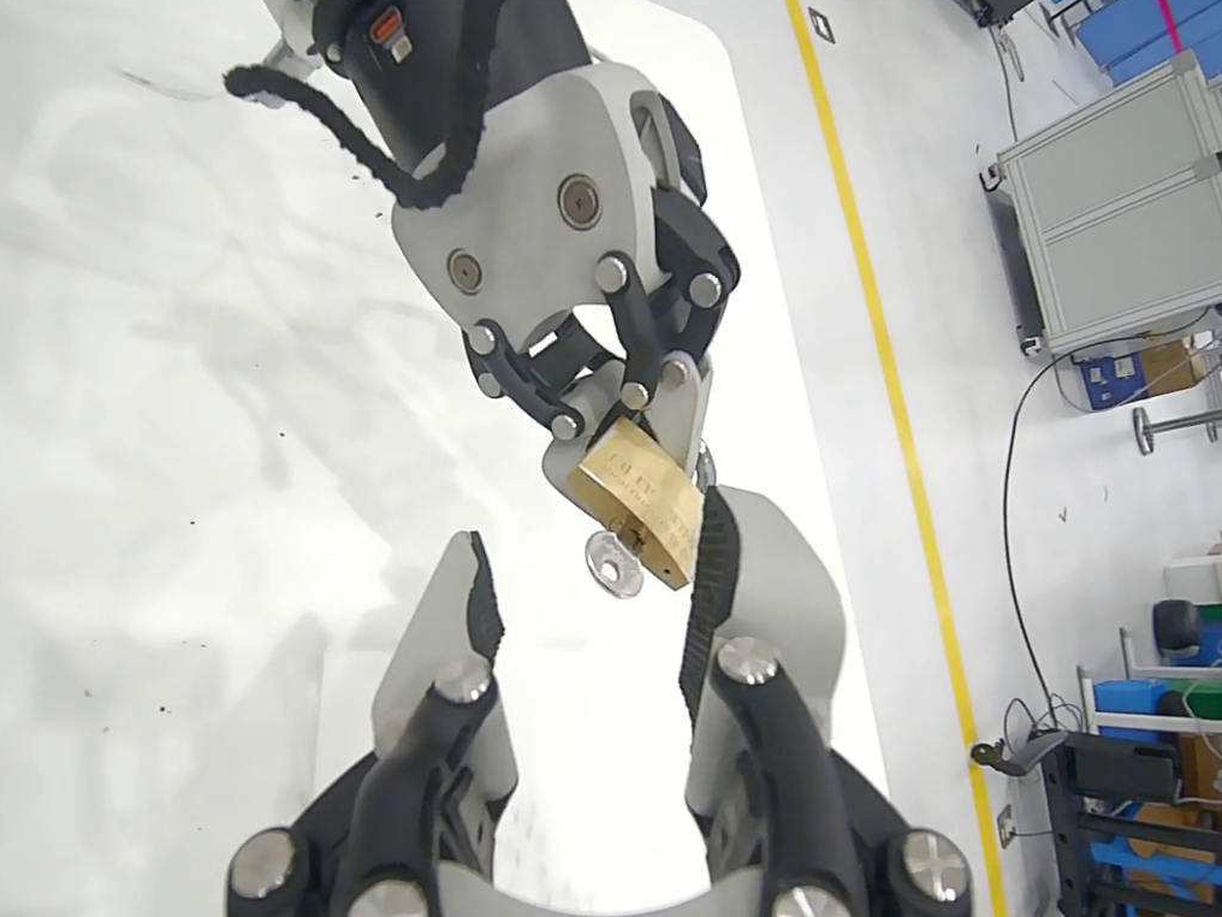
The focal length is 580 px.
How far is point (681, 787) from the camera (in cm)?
38.3
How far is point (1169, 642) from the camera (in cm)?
311.5
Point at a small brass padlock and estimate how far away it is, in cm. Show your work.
Position in the image: (640, 494)
Edge pixels: (620, 536), (683, 469)
Span in the image = sqrt((683 - 620)**2 + (536 - 469)**2) = 92 px
Physical span ~ 2.7 cm
Distance from the camera = focal length * physical span / span in the image = 580 * 2.7 / 92 = 17.0 cm
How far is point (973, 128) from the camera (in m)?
2.729
